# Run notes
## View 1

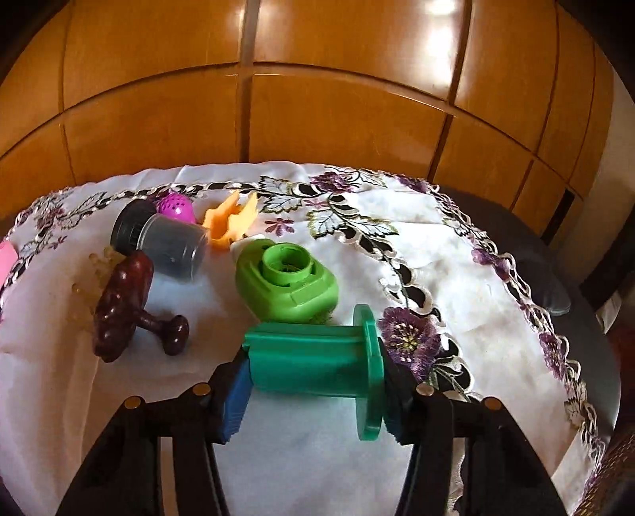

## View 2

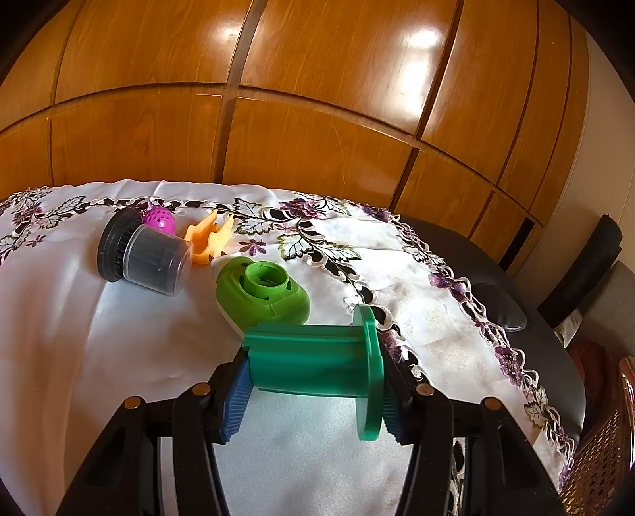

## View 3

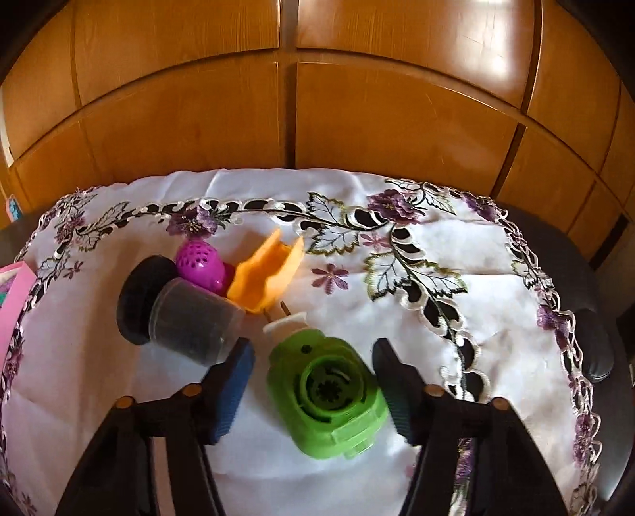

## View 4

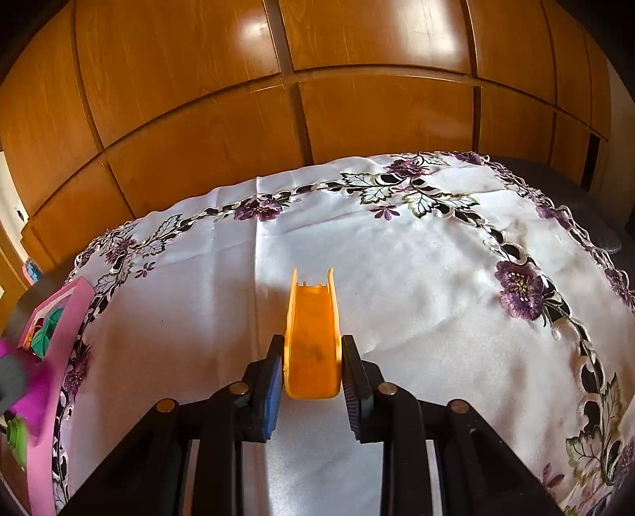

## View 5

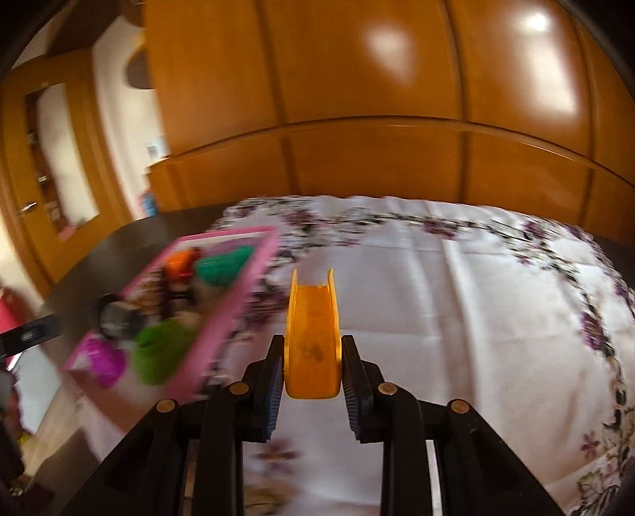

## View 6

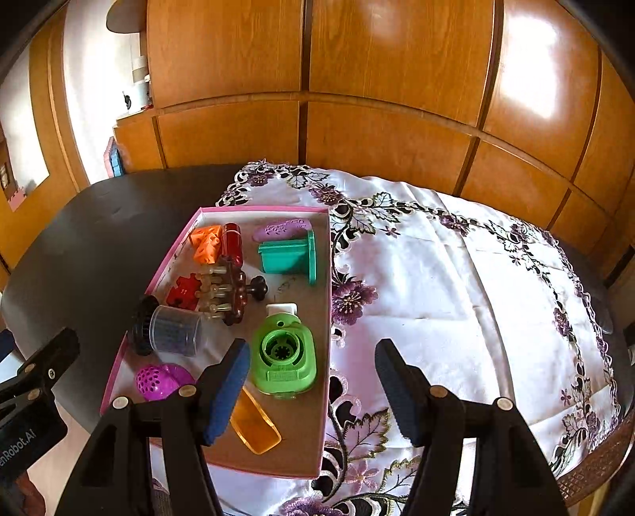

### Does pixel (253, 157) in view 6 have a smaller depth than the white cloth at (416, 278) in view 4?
No.

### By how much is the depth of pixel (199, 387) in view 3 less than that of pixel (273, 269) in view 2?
8.2 cm.

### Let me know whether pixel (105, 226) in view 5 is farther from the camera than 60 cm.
Yes.

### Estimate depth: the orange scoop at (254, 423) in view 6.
15.4 cm.

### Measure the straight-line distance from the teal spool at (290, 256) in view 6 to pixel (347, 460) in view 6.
20.0 cm.

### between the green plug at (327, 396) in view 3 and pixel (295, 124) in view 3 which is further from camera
Pixel (295, 124) in view 3.

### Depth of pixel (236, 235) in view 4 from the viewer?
24.0 cm.

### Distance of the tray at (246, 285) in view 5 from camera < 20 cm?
No.

